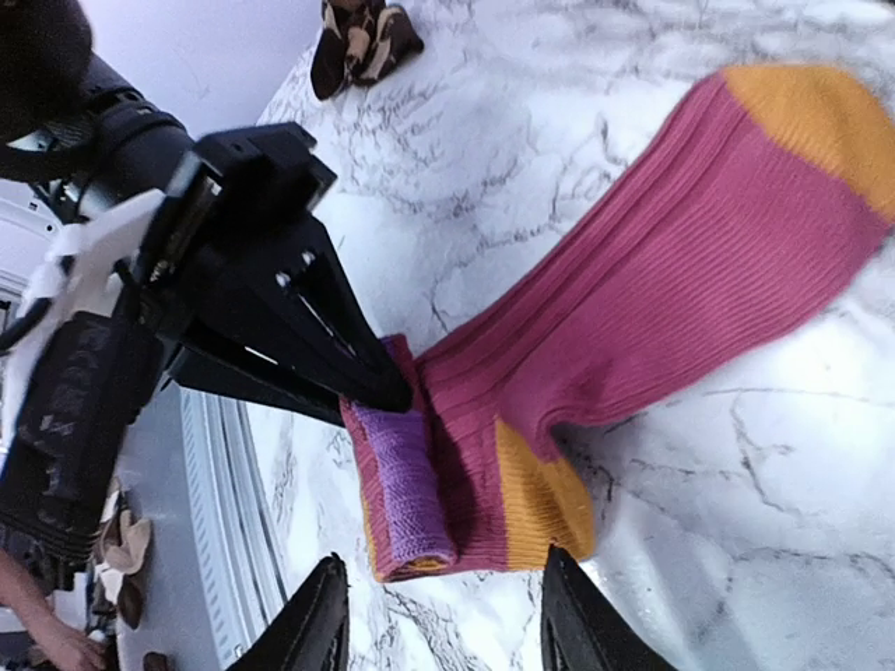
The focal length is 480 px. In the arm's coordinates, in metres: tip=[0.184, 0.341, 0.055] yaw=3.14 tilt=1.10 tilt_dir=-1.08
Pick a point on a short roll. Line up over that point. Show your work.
Short roll: pixel (413, 489)
Going straight down, the gripper lands at: (555, 564)
Gap right in the image ≈ -0.036 m
Gap up in the image ≈ 0.025 m
Image right, in the arm's axes = (cos(yaw), sin(yaw)) = (cos(3.14), sin(3.14)) = (-1.000, 0.002)
Image up, in the arm's axes = (-sin(yaw), cos(yaw)) = (-0.002, -1.000)
Move = gap right × image right + gap up × image up = -0.036 × (-1.000, 0.002) + 0.025 × (-0.002, -1.000) = (0.036, -0.025) m
New position = tip + move = (0.184, 0.341) + (0.036, -0.025) = (0.220, 0.316) m
Length of the move = √(0.036² + (-0.025)²) = 0.044 m
Lined up to begin with (within 0.02 m)? 0.044 ≥ 0.02, so no
